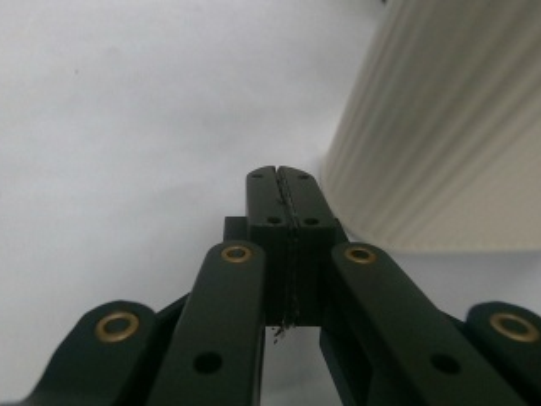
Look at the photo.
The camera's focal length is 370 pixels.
Question: What distance separates pixel (325, 117) from the camera?
Answer: ~163mm

Question: Say which is more distant from the camera: pixel (41, 301) or pixel (105, 73).
Answer: Pixel (105, 73)

Question: how far away is pixel (217, 93) from the camera in this shot
Answer: ~164mm

Question: If you stretched a string from pixel (169, 156) straight to pixel (105, 73), how long would it be?
Answer: ~57mm

Question: Distance from camera to pixel (93, 24) minus distance to pixel (169, 156): what is it?
Answer: ~34mm

Question: depth of pixel (360, 19)
Answer: ~200mm

Question: Length of the straight line joining pixel (325, 117) and pixel (217, 93)?
Answer: ~49mm

